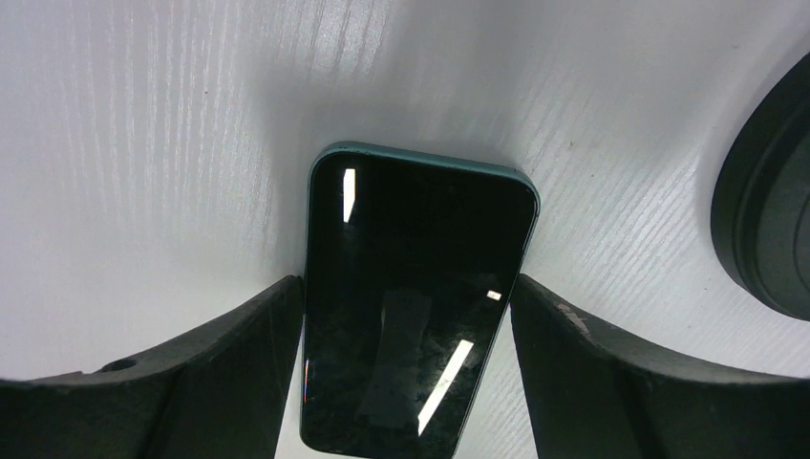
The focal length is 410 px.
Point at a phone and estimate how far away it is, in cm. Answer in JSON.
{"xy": [423, 219], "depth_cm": 12.9}
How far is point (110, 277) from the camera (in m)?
0.148
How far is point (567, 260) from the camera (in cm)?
14.7
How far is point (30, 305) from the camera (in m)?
0.154
